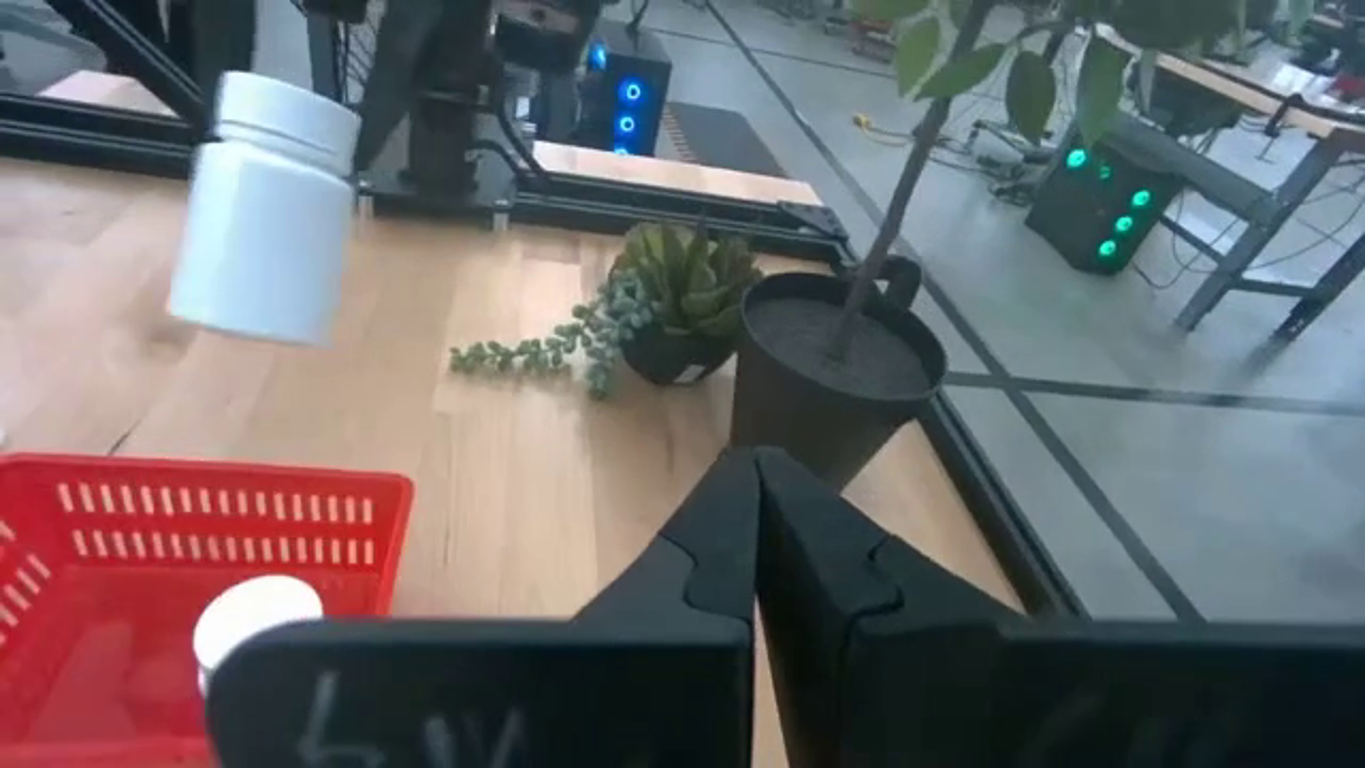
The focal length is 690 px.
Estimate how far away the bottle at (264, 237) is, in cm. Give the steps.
Actual span ≈ 6.9 cm
Opposite edges: (246, 336), (293, 89)
Span in pixels = sqrt((293 - 246)^2 + (336 - 89)^2) = 251 px
Distance = focal length * actual span / span in pixels = 690 * 6.9 / 251 = 19.0 cm
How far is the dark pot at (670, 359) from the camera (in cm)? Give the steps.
Actual span ≈ 6.6 cm
Opposite edges: (621, 347), (719, 366)
Span in pixels = sqrt((719 - 621)^2 + (366 - 347)^2) = 100 px
Distance = focal length * actual span / span in pixels = 690 * 6.6 / 100 = 45.5 cm
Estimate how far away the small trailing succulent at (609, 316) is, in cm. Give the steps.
Actual span ≈ 17.9 cm
Opposite edges: (497, 370), (747, 251)
Span in pixels = sqrt((747 - 497)^2 + (370 - 251)^2) = 277 px
Distance = focal length * actual span / span in pixels = 690 * 17.9 / 277 = 44.6 cm
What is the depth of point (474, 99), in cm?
55.1
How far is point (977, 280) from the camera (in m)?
2.904
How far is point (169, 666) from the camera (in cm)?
27.2
